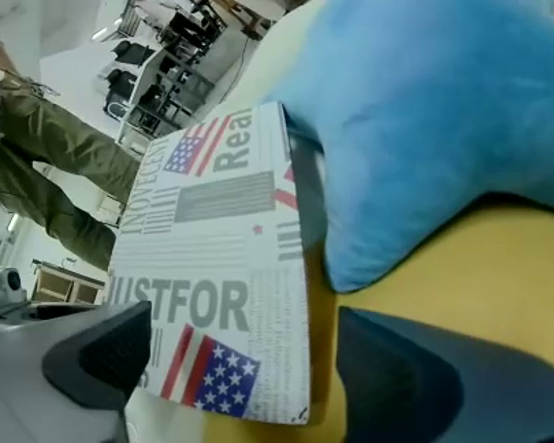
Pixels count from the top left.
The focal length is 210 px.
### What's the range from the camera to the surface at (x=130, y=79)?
208.0 centimetres

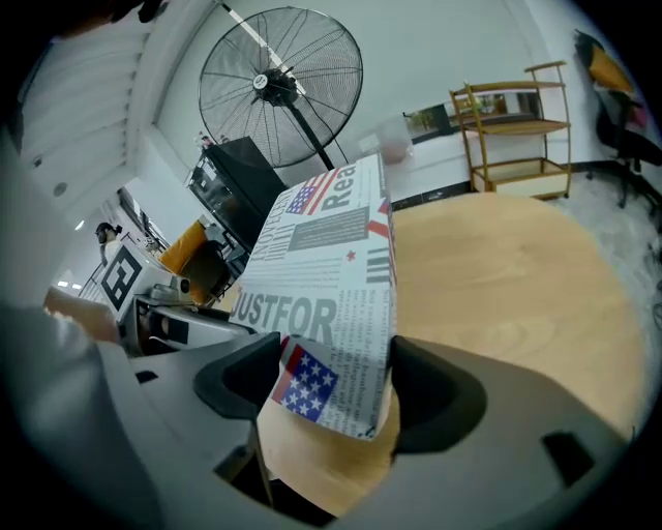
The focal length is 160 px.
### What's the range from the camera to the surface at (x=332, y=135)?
54.8 centimetres

